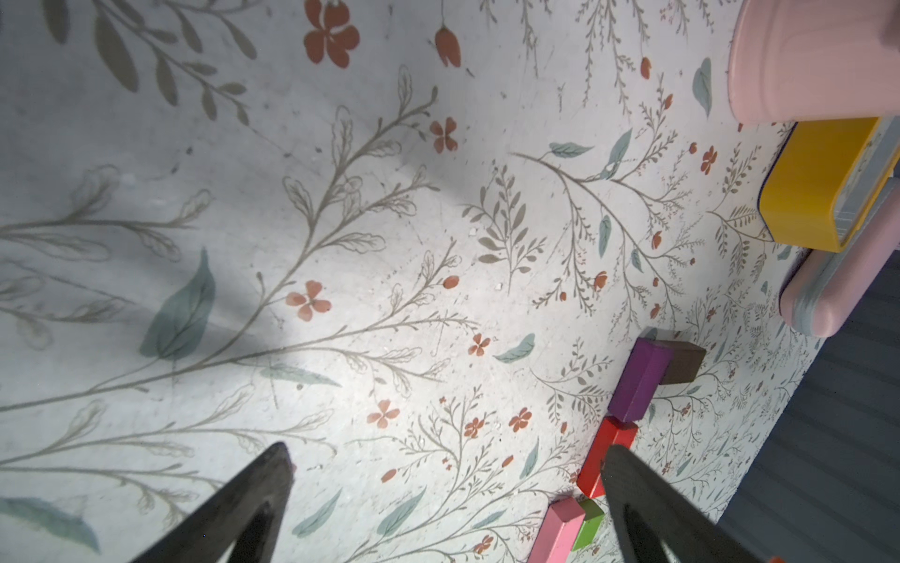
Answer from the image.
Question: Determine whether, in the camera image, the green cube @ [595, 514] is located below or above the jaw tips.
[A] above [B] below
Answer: [B]

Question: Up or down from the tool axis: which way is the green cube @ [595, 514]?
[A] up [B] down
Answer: [B]

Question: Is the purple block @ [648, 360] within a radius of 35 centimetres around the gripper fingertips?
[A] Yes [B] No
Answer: [A]

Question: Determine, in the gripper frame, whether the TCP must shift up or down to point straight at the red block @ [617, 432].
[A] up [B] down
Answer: [B]

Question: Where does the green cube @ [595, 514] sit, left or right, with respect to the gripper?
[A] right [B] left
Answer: [A]

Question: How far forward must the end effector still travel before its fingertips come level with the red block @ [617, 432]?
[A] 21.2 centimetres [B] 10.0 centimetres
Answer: [B]

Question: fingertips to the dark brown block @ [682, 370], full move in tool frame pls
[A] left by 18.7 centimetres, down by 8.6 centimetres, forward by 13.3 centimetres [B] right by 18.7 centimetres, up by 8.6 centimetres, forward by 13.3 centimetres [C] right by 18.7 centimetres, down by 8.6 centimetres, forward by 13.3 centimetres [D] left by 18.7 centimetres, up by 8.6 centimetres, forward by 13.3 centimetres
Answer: [C]

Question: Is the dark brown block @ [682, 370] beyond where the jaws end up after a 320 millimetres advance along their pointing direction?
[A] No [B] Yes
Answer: [A]

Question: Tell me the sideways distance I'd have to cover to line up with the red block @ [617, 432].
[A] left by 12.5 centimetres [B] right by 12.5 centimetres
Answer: [B]

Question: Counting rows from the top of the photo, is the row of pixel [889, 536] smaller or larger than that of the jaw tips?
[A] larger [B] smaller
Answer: [A]

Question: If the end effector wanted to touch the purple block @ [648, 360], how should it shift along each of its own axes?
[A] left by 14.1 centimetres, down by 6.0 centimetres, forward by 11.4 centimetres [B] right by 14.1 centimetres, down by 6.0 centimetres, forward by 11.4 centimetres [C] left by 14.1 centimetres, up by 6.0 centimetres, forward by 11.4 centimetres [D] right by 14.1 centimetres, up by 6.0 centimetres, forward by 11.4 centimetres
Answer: [B]

